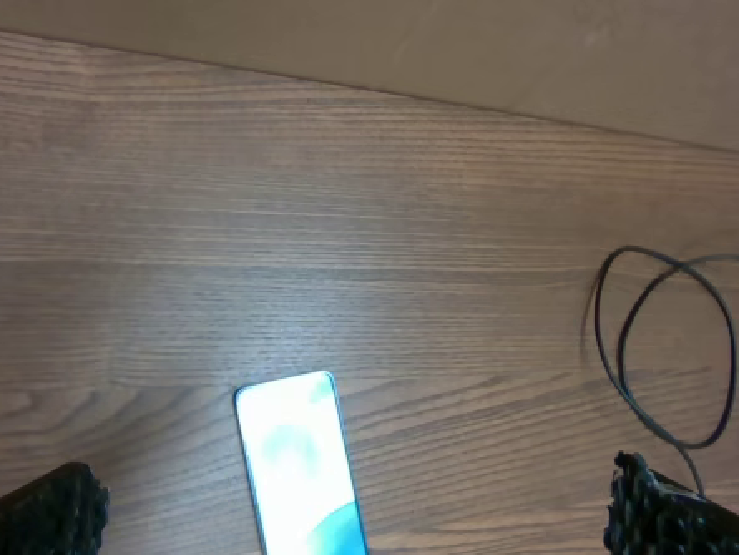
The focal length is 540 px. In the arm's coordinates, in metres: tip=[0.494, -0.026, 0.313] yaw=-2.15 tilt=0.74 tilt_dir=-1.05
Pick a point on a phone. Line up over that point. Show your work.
Phone: pixel (288, 409)
Spot straight below the gripper: (189, 422)
Error right in the image ≈ 0.068 m
Error up in the image ≈ 0.009 m
Image right, in the arm's axes = (cos(yaw), sin(yaw)) = (cos(-2.15), sin(-2.15)) = (-0.547, -0.837)
Image up, in the arm's axes = (-sin(yaw), cos(yaw)) = (0.837, -0.547)
Move = error right · image right + error up · image up = 0.068 · (-0.547, -0.837) + 0.009 · (0.837, -0.547) = (-0.030, -0.062) m
Target = tip + move = (0.494, -0.026) + (-0.030, -0.062) = (0.464, -0.088) m
Length of the move = √((-0.030)² + (-0.062)²) = 0.069 m
Already lined up (within 0.02 m)? 0.069 ≥ 0.02, so no
